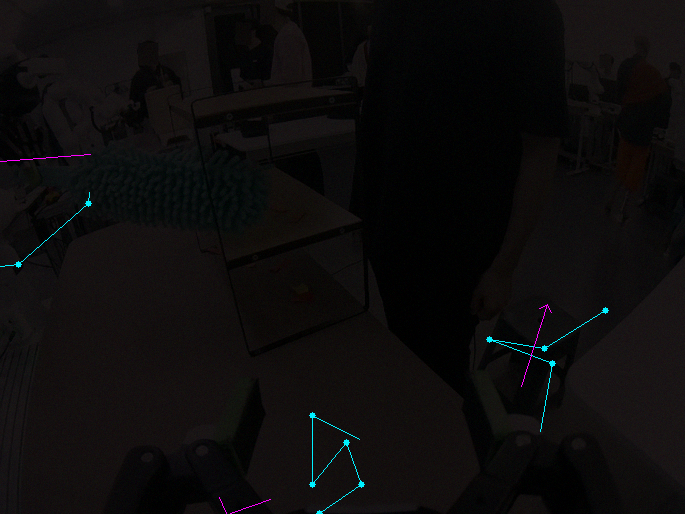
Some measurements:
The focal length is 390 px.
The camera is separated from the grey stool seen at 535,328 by 1.190m.
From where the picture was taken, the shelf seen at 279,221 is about 0.571m away.
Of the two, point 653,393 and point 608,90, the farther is point 608,90.
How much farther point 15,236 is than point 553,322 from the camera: 0.655m.
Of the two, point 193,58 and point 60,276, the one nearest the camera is point 60,276.
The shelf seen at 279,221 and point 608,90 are 4.858m apart.
